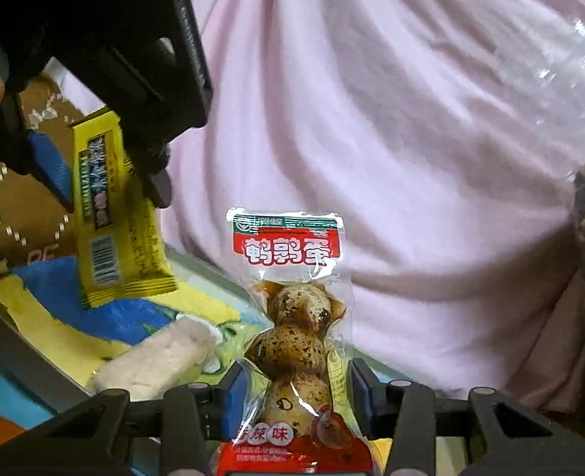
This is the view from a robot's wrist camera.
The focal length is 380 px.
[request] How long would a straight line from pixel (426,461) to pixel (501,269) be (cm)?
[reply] Close to 43.6 centimeters.
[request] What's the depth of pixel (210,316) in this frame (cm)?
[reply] About 36.7 centimeters from the camera.
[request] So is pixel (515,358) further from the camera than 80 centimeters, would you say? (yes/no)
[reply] no
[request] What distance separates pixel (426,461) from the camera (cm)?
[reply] Approximately 5.6 centimeters.
